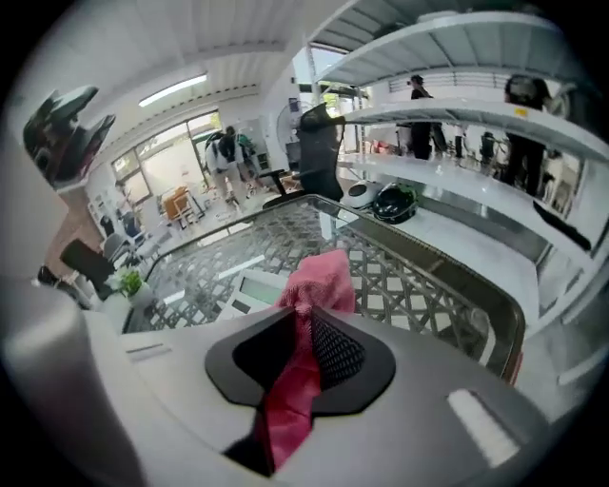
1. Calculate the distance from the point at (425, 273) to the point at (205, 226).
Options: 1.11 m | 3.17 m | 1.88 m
3.17 m
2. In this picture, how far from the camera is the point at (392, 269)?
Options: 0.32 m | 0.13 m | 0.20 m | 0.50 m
0.20 m
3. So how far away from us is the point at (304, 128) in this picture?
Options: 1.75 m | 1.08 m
1.08 m
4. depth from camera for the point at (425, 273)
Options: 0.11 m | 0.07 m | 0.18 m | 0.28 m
0.18 m
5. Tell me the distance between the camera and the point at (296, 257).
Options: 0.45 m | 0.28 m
0.28 m
